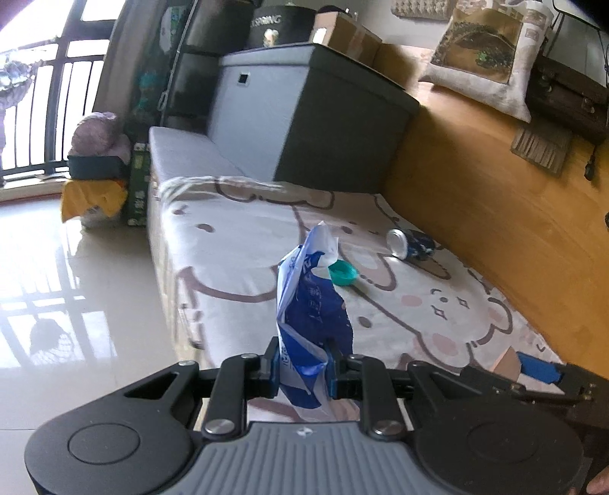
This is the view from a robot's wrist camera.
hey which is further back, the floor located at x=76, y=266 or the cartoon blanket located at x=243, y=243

The floor.

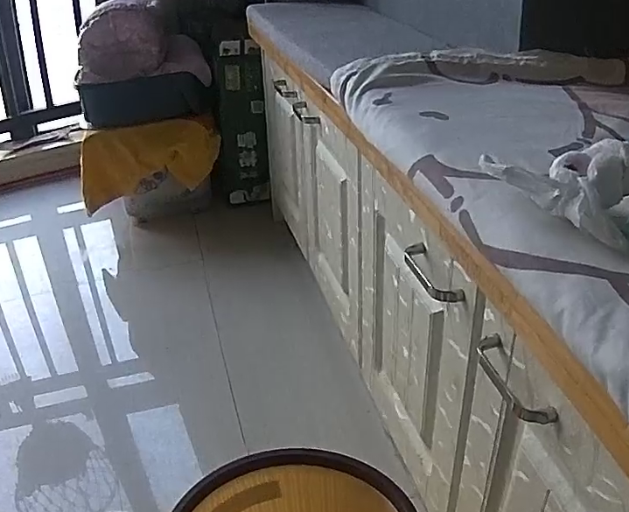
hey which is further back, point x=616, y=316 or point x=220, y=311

Point x=220, y=311.

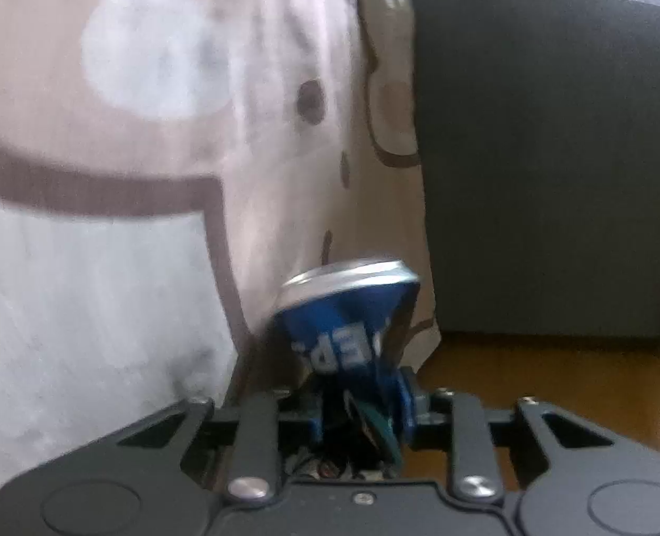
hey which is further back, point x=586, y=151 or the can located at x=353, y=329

Point x=586, y=151.

